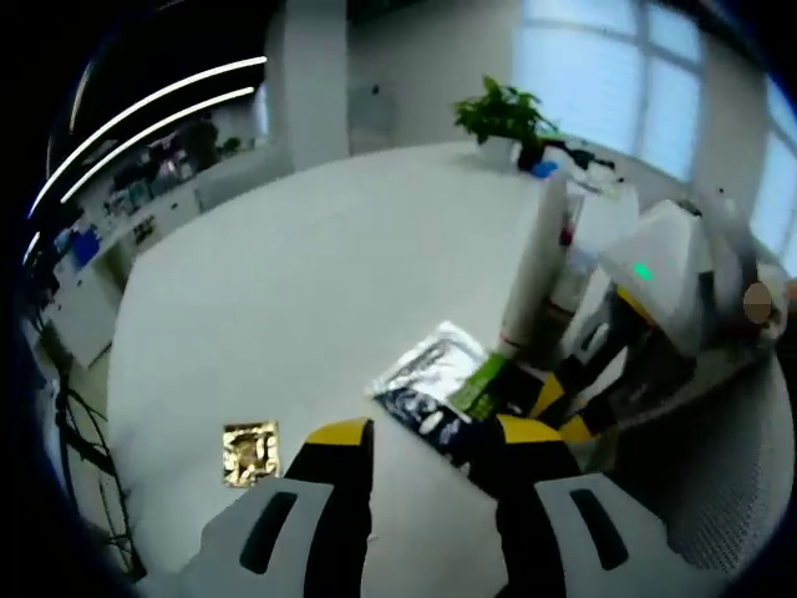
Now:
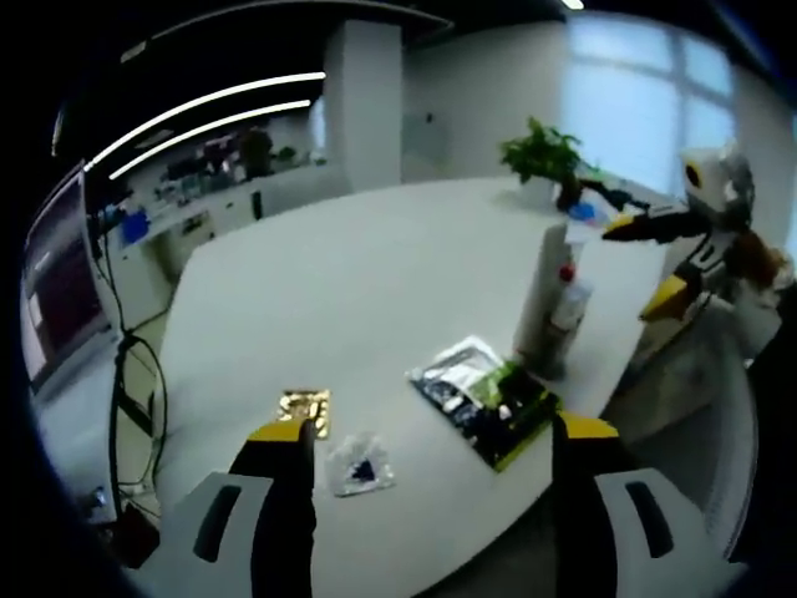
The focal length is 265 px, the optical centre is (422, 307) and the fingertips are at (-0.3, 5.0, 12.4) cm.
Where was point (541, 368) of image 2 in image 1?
[536, 358]
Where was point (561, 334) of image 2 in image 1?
[565, 316]
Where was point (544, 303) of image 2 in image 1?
[541, 279]
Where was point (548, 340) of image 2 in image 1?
[546, 324]
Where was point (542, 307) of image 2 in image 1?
[539, 285]
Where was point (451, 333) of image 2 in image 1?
[417, 324]
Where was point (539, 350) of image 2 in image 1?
[536, 339]
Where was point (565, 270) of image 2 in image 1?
[564, 234]
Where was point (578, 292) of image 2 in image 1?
[583, 261]
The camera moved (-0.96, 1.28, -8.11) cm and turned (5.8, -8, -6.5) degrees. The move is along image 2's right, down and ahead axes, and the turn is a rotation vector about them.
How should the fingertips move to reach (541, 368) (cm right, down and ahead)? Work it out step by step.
Same point in image 1: (536, 358)
Lens distortion: small
With the camera's turn undone = (536, 358) rotated by (-5.8, 8, 6.5) degrees = (578, 408)
Parallax in y = 408 - 368 = 40 px
Pixels from centre = 408 - 307 = 101 px
Depth = (focal length × move down - pixels from centre × move ahead) / parallax = (265 × 1.28 - 101 × (-8.11)) / 40 = (339.2 - (-819.11)) / 40 = 1158.31 / 40 = 29.0 cm
Right of the camera ≈ 14.2 cm
Down from the camera ≈ 7.3 cm
From the fingertips = (right, down, depth) - fingertips = (14.2, 7.3, 29.0) - (-0.3, 5.0, 12.4) = (14.5, 2.3, 16.6) cm
Between the fingers? no
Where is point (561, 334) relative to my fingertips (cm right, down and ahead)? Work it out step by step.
Same point in image 1: (565, 316)
Lens distortion: small
With the camera's turn undone = (565, 316) rotated by (-5.8, 8, 6.5) degrees = (615, 365)
Parallax in x = 615 - 561 = 54 px
Pixels from centre = 615 - 422 = 193 px
Depth = (focal length × move right - pixels from centre × move ahead) / parallax = (265 × (-0.96) - 193 × (-8.11)) / 54 = (-254.4 - (-1565.23)) / 54 = 1310.83 / 54 = 24.3 cm
Right of the camera ≈ 14.0 cm
Down from the camera ≈ 2.8 cm
From the fingertips = (right, down, depth) - fingertips = (14.0, 2.8, 24.3) - (-0.3, 5.0, 12.4) = (14.3, -2.2, 11.9) cm
Between the fingers? no
